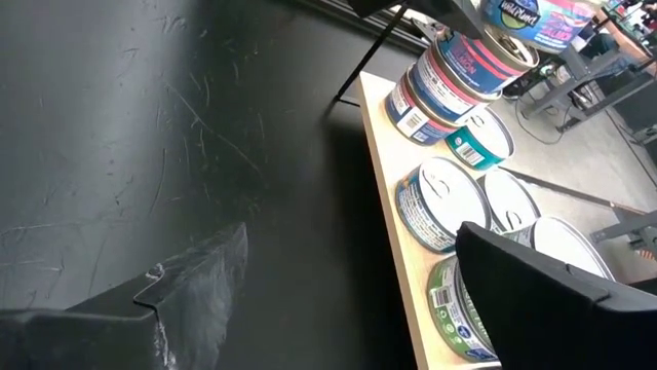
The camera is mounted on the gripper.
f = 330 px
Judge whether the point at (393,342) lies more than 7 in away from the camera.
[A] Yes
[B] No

A

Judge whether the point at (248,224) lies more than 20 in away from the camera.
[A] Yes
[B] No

B

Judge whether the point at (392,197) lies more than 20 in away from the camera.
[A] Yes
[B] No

B

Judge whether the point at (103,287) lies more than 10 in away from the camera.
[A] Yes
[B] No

B

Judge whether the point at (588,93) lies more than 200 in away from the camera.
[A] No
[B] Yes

A

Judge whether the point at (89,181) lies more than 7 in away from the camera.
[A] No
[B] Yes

B

